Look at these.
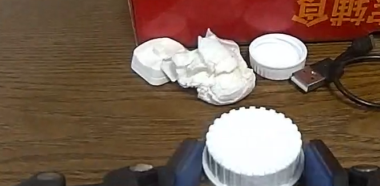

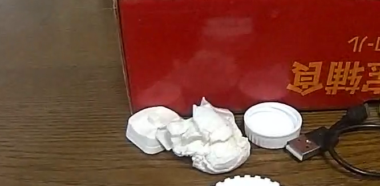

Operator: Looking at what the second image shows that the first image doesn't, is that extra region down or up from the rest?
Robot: Up.
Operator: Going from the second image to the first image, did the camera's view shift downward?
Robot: Yes.
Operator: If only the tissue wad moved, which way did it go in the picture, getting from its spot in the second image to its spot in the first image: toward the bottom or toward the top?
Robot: Toward the top.
